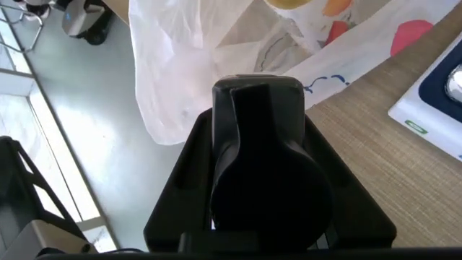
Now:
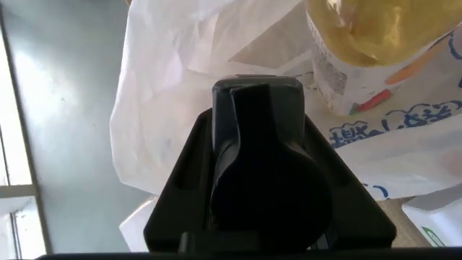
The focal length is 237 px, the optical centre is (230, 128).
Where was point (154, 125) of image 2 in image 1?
[179, 104]
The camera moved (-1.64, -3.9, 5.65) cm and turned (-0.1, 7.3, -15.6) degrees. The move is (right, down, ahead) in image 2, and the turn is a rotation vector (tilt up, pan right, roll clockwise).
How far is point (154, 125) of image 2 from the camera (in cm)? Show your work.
Match in image 1: (179, 104)
Lens distortion: small
Corrected for the turn = (179, 104) rotated by (0.1, -7.3, 15.6) degrees = (156, 85)
Parallax in y = 85 - 125 = -40 px
Pixels from centre = 85 - 128 = -43 px
Depth = (focal length × move down - pixels from centre × move ahead) / parallax = (237 × (-3.9) - (-43) × 5.65) / (-40) = (-924.3 - (-242.95)) / (-40) = -681.35 / (-40) = 17.0 cm
